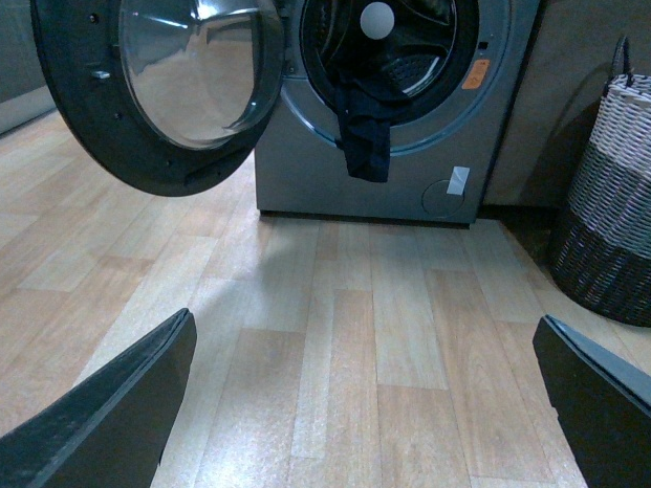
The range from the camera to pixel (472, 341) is 84.3 cm.
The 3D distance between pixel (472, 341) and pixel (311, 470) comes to 42.0 cm.
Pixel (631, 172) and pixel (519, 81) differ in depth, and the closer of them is pixel (631, 172).
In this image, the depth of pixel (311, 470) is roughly 60.0 cm.
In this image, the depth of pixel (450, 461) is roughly 62.4 cm.
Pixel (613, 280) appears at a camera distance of 90.0 cm.
